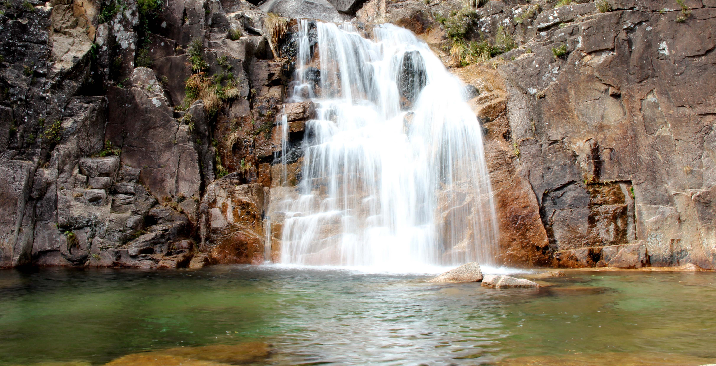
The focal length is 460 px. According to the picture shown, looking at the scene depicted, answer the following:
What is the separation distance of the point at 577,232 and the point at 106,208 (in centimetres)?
1173

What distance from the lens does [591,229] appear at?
11094 mm

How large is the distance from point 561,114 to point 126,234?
11675 millimetres

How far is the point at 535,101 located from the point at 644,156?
3045 millimetres

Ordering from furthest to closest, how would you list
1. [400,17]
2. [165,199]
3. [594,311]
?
[400,17] → [165,199] → [594,311]

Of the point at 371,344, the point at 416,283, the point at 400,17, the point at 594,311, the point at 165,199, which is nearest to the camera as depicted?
the point at 371,344

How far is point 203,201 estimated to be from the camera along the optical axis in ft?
41.3

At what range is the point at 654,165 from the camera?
10971 millimetres

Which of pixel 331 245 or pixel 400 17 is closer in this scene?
pixel 331 245

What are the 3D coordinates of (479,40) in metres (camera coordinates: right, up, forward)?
(4.24, 4.96, 16.03)

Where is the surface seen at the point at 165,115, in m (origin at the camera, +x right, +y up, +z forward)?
(-5.67, 2.01, 13.49)

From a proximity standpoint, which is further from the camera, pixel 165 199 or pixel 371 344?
pixel 165 199

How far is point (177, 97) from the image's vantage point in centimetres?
1471

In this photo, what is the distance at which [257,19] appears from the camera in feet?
63.8

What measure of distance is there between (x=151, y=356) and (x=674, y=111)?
39.8 ft

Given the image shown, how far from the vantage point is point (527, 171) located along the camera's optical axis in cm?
1196

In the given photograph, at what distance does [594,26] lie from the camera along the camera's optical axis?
1223 centimetres

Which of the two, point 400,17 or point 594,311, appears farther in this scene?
point 400,17

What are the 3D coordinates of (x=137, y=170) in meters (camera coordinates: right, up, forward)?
(-6.24, 0.35, 12.93)

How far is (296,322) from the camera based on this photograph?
537cm

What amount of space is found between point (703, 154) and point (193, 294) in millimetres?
11287

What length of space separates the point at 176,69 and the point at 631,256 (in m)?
14.1

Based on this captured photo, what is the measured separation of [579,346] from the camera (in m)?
4.29
